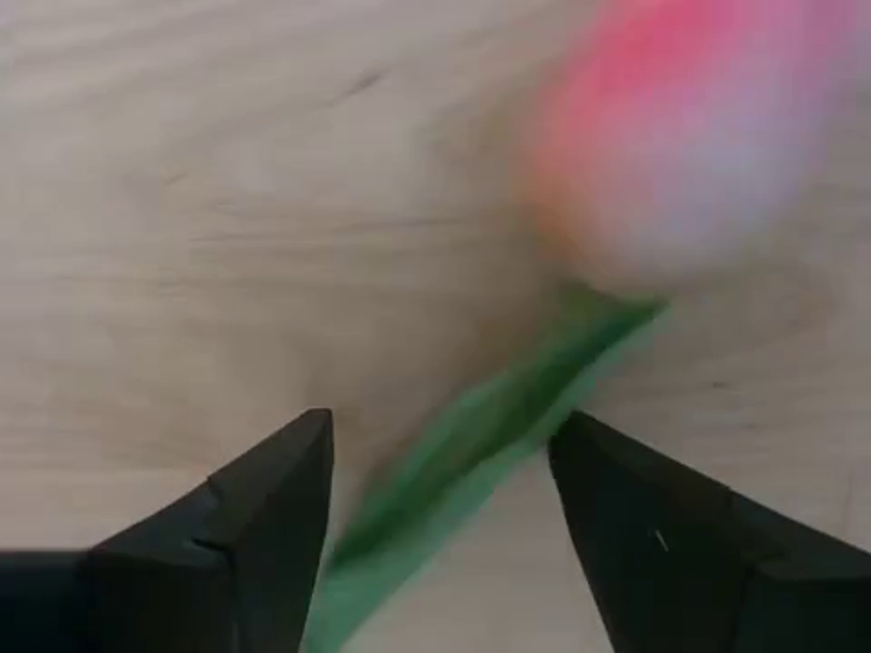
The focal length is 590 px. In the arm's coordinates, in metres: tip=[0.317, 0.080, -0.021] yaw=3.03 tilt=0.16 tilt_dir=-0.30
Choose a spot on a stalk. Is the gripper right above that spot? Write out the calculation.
Stalk: at (487, 436)
Spot straight below the gripper: (450, 428)
Gap right in the image ≈ 0.006 m
Gap up in the image ≈ 0.006 m
Image right, in the arm's axes = (cos(yaw), sin(yaw)) = (cos(3.03), sin(3.03)) = (-0.994, 0.111)
Image up, in the arm's axes = (-sin(yaw), cos(yaw)) = (-0.111, -0.994)
Move = gap right · image right + gap up · image up = 0.006 · (-0.994, 0.111) + 0.006 · (-0.111, -0.994) = (-0.007, -0.005) m
New position = tip + move = (0.317, 0.080) + (-0.007, -0.005) = (0.310, 0.075) m
Distance to move = √((-0.007)² + (-0.005)²) = 0.009 m
Lined up (within 0.02 m)? 0.009 < 0.02, so yes
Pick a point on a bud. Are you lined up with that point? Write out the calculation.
Bud: at (701, 127)
Spot straight below the gripper: (450, 428)
Gap right in the image ≈ 0.032 m
Gap up in the image ≈ 0.053 m
Image right, in the arm's axes = (cos(yaw), sin(yaw)) = (cos(3.03), sin(3.03)) = (-0.994, 0.111)
Image up, in the arm's axes = (-sin(yaw), cos(yaw)) = (-0.111, -0.994)
Move = gap right · image right + gap up · image up = 0.032 · (-0.994, 0.111) + 0.053 · (-0.111, -0.994) = (-0.038, -0.049) m
New position = tip + move = (0.317, 0.080) + (-0.038, -0.049) = (0.279, 0.031) m
Distance to move = √((-0.038)² + (-0.049)²) = 0.062 m
Lined up (within 0.02 m)? 0.062 ≥ 0.02, so no
